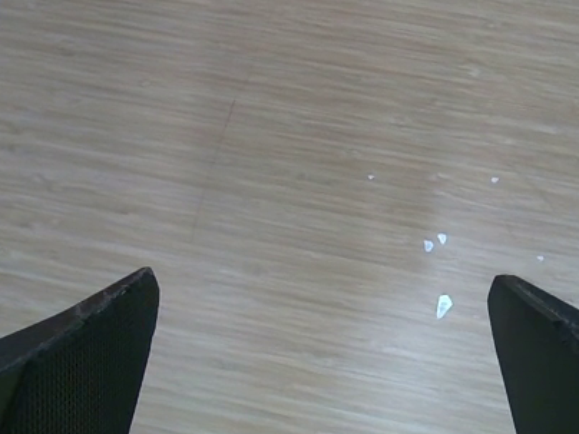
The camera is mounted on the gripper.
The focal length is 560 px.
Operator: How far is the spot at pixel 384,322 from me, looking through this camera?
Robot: 37.4 cm.
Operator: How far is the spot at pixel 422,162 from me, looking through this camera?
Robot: 36.8 cm.
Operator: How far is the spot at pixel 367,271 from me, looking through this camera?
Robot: 37.5 cm.
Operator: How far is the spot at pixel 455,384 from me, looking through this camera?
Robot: 36.7 cm.
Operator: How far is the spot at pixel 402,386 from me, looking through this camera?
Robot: 37.3 cm.
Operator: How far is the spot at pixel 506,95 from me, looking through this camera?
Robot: 35.8 cm.
